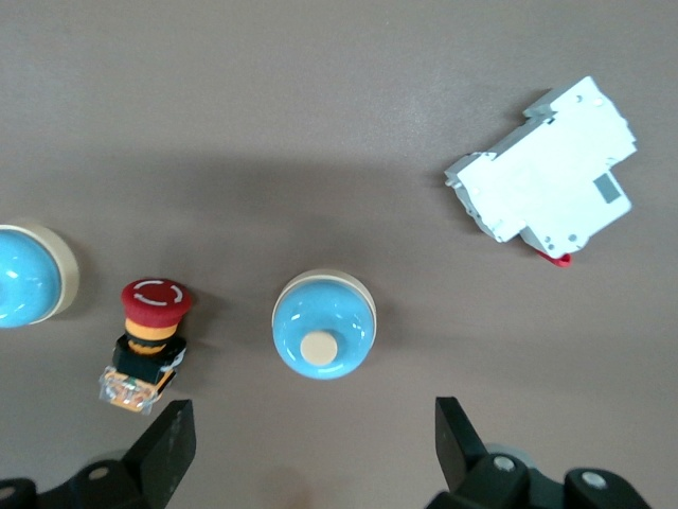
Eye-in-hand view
- depth to the spot at pixel [245, 264]: 25.2 cm.
- the spot at pixel [273, 182] depth from viewpoint: 23.9 cm.
- distance between the spot at pixel [357, 471] and the spot at pixel [354, 171]: 20.5 cm.
- farther object (the spot at pixel [357, 471] | the spot at pixel [22, 50]): The spot at pixel [357, 471].
